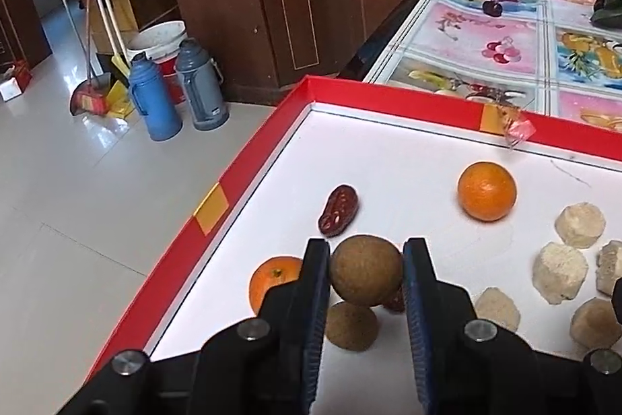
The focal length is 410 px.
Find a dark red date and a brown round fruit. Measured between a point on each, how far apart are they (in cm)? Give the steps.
Dark red date: at (342, 201), depth ≈ 21.6 cm
Brown round fruit: at (365, 265), depth ≈ 10.8 cm
Difference in the image plane ≈ 1.2 cm
Depth difference = 21.6 - 10.8 = 10.8 cm
Distance = sqrt(difference in the image plane^2 + depth difference^2) = sqrt(1.2^2 + 10.8^2) = 10.9 cm
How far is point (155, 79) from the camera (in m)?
1.45
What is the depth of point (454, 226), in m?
0.22
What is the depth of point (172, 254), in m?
0.18
